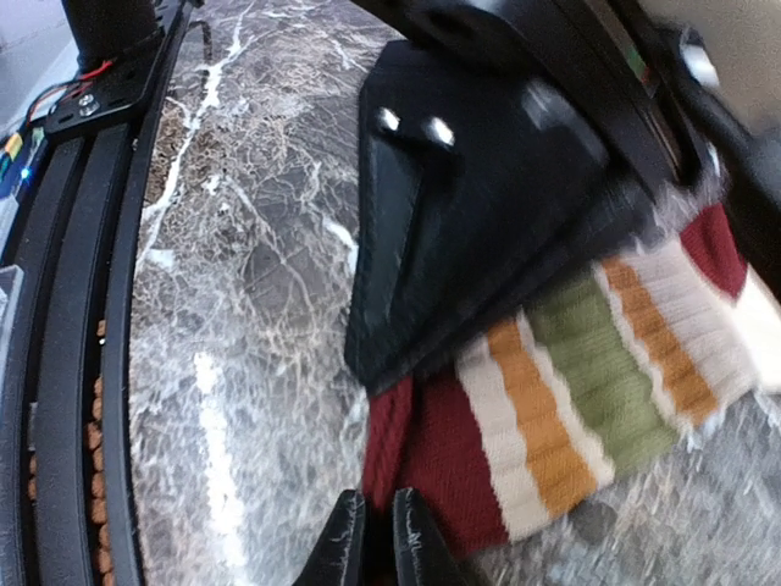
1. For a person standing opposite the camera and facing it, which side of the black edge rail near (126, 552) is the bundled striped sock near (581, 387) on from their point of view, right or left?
Left.
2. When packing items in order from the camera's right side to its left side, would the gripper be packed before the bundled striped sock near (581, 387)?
No.
